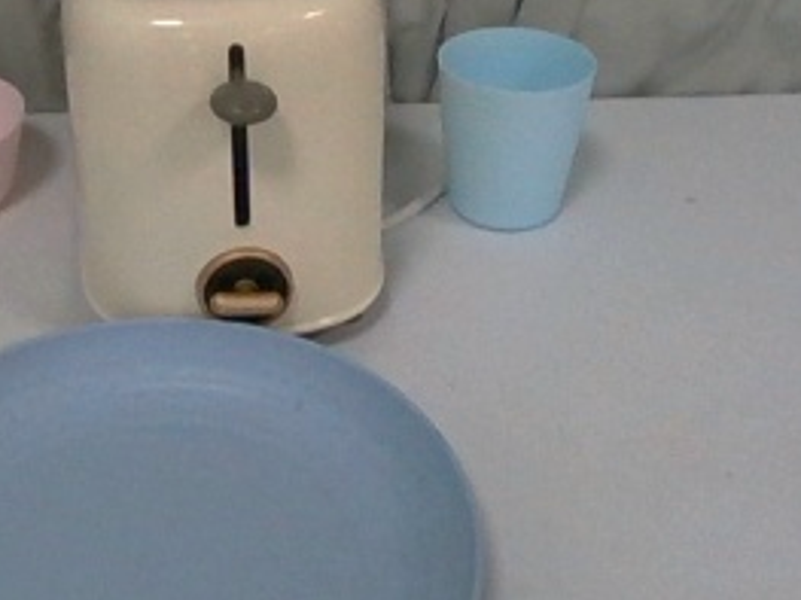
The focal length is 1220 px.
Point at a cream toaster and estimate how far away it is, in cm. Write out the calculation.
Pixel: (226, 83)
Opposite edges: (68, 94), (385, 94)
Size in pixels = 385 - 68 = 317 px
Physical size: about 12.7 cm
Depth = focal length * physical size / size in pixels = 1220 * 12.7 / 317 = 48.9 cm
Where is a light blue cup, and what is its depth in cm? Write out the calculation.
Pixel: (491, 114)
Opposite edges: (517, 28), (517, 229)
Size in pixels = 229 - 28 = 201 px
Physical size: about 10.4 cm
Depth = focal length * physical size / size in pixels = 1220 * 10.4 / 201 = 63.1 cm
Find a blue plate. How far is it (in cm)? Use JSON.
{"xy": [181, 586], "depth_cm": 41.6}
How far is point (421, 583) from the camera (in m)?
0.41
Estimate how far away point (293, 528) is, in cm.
43.9
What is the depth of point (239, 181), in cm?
47.2
